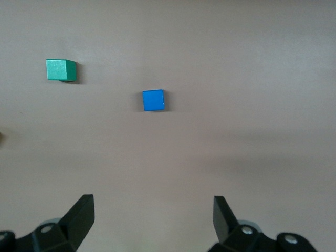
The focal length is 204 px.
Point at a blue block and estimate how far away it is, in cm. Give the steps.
Position in the image: (154, 100)
Opposite edges: (143, 101), (165, 99)
Size in the image = √((165 − 143)² + (101 − 99)²) = 22 px
Real size ≈ 5.5 cm
Depth = focal length × real size ÷ size in the image = 204 × 5.5 ÷ 22 = 51.0 cm
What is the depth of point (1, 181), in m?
0.600
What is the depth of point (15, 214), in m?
0.620
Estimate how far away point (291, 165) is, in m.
0.582
